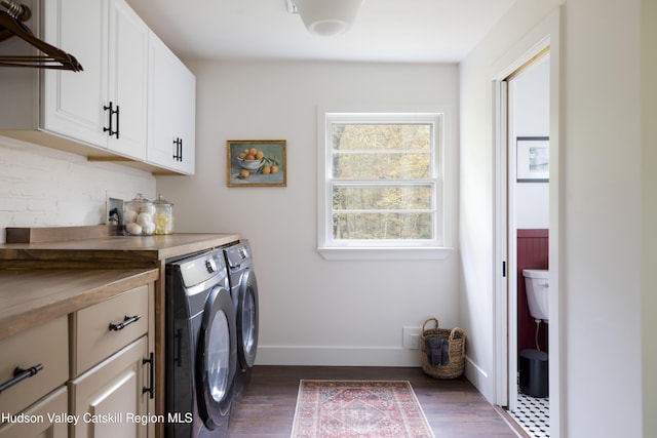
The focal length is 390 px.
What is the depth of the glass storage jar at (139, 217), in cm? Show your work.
Edges: (139, 193), (139, 235)
Actual span: about 25.7 cm
Span in pixels = 235 - 193 = 42 px
Depth = focal length * actual span / span in pixels = 390 * 25.7 / 42 = 238.6 cm
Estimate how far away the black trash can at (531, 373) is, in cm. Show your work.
Edges: (533, 348), (533, 397)
Actual span: about 31.1 cm
Span in pixels = 397 - 348 = 49 px
Depth = focal length * actual span / span in pixels = 390 * 31.1 / 49 = 247.5 cm
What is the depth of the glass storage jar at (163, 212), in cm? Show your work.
Edges: (160, 194), (162, 234)
Actual span: about 26.3 cm
Span in pixels = sqrt((162 - 160)^2 + (234 - 194)^2) = 40 px
Depth = focal length * actual span / span in pixels = 390 * 26.3 / 40 = 256.4 cm
